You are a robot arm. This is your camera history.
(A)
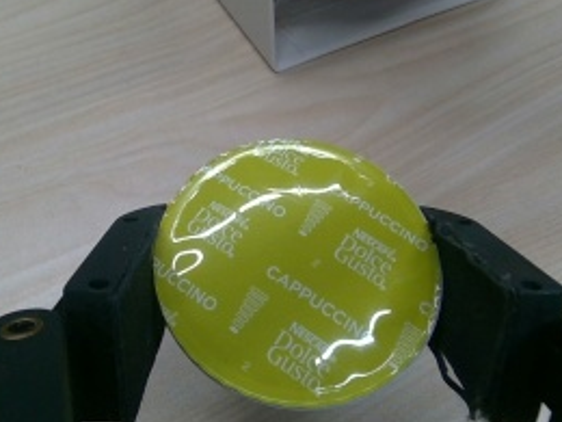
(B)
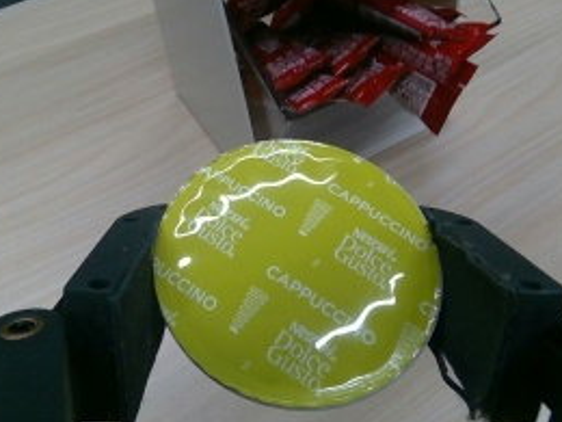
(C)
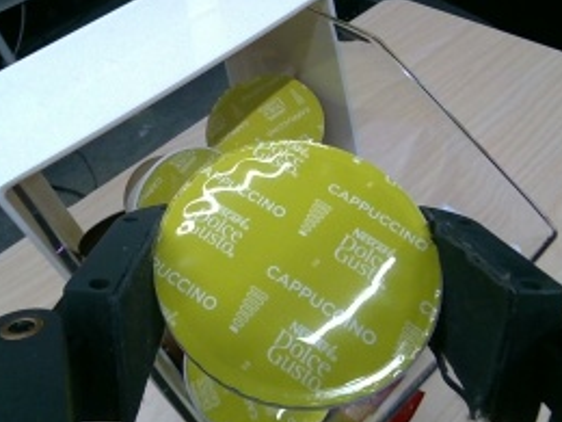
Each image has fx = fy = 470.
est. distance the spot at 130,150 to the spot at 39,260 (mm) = 319
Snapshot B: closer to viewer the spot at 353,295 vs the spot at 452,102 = spot at 353,295
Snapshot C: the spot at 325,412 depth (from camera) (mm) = 153
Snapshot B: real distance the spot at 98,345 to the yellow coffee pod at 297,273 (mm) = 34
